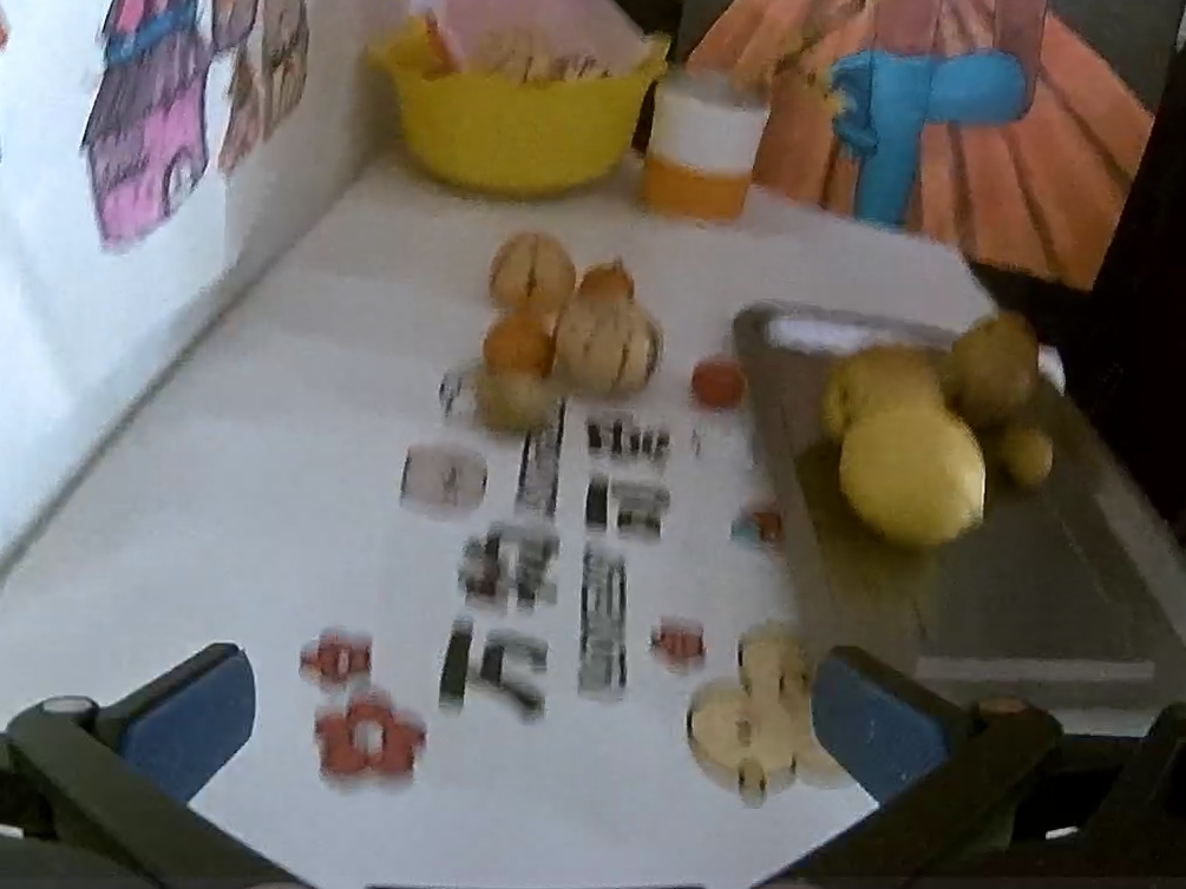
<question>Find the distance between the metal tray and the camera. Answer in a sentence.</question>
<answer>It's 31.3 centimetres away.</answer>
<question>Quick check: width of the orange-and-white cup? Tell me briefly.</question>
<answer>Around 7.5 centimetres, I'd say.</answer>
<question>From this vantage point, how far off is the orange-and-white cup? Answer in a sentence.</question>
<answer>Its depth is about 56.1 centimetres.</answer>
